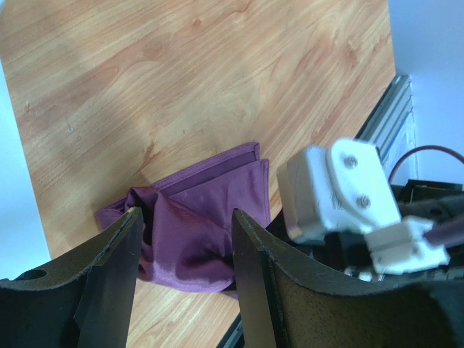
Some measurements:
sideways offset of the purple cloth seen at (189, 203) from fingertips (cm; positive means left) = -0.1
camera range to the purple cloth seen at (189, 203) (cm) = 26.0
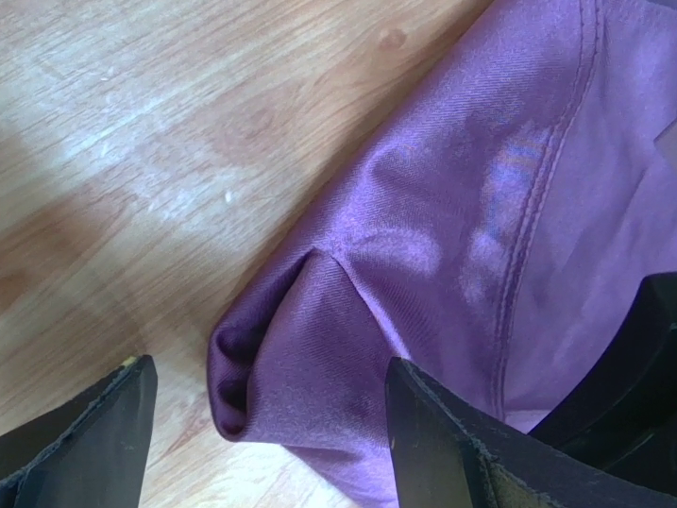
sideways offset of the purple napkin seen at (463, 262) from fingertips (cm; count left as positive) = -6.3
camera range to the purple napkin seen at (463, 262) (cm) = 20.2
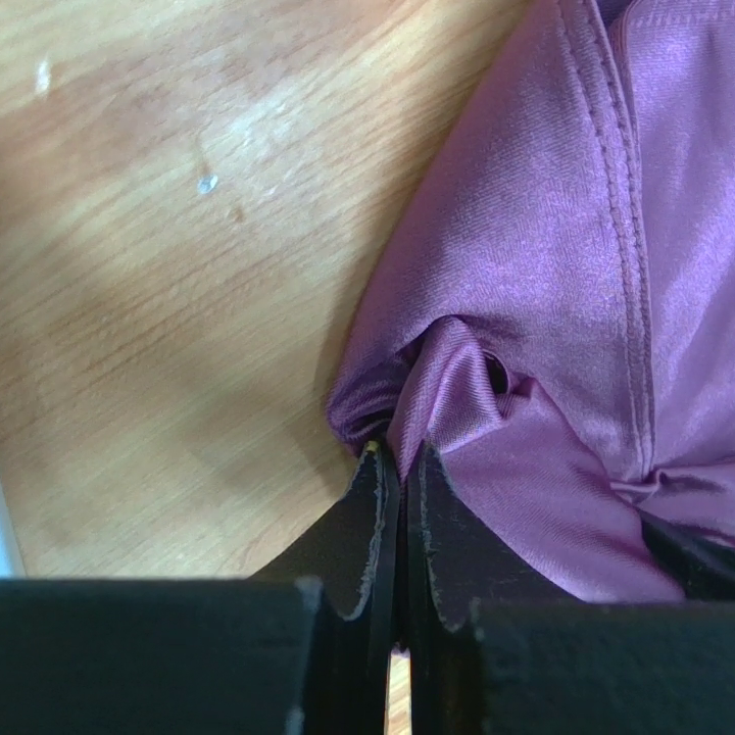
sideways offset of the purple cloth seen at (645, 236) from fingertips (cm; use signs: + is left) = -6.2
camera range to the purple cloth seen at (645, 236) (cm) = 17.2
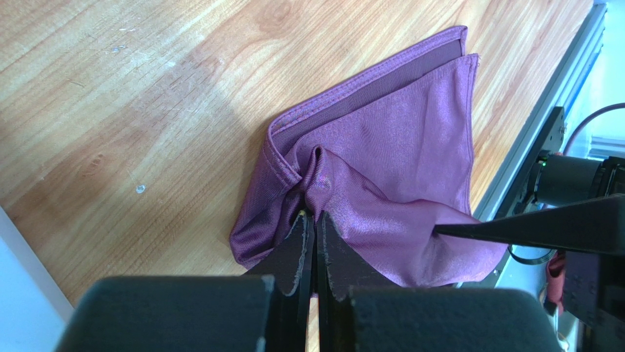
sideways offset of the purple cloth seen at (365, 159) from fingertips (cm; use signs: + is left) = -2.8
camera range to the purple cloth seen at (365, 159) (cm) = 18.2
